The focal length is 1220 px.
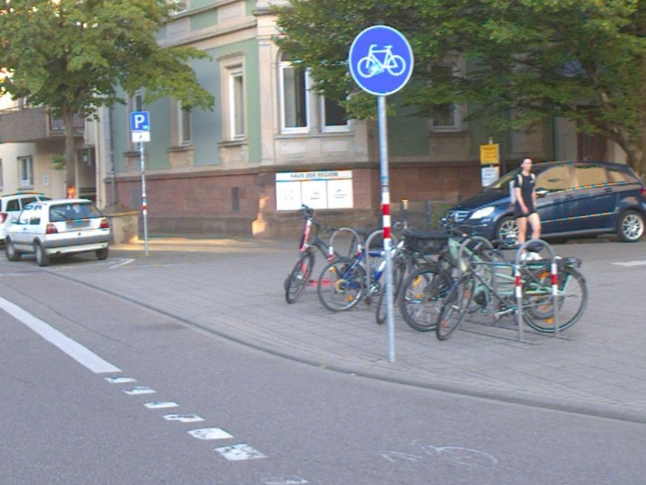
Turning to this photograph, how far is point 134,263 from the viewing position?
90.8 feet

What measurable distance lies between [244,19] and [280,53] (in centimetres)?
308

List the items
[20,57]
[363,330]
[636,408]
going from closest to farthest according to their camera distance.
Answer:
[636,408] < [363,330] < [20,57]

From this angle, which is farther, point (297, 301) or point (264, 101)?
point (264, 101)

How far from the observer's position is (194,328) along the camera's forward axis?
15.1 meters

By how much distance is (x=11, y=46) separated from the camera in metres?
35.0

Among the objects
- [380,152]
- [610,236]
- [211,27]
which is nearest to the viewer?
[610,236]

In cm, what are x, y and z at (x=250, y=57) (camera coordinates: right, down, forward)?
(-206, -496, 3447)

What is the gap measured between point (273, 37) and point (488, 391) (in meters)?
23.3

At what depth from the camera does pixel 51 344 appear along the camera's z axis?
13673mm

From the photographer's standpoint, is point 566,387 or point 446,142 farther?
point 446,142

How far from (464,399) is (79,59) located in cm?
2273

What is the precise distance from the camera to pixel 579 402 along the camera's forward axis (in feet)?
30.0

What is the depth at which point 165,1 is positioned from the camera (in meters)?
36.6

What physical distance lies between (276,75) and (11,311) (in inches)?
608

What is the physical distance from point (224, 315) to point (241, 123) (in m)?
20.6

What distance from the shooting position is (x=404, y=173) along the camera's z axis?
110 feet

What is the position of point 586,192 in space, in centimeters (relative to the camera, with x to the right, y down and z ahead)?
(521, -94, 2412)

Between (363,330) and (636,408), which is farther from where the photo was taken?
(363,330)

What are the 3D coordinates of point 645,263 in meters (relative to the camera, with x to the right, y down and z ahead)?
(5.19, 0.32, 19.65)

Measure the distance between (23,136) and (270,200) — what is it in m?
16.9

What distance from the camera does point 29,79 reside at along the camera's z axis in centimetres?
3108

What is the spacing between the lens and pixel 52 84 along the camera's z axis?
110ft
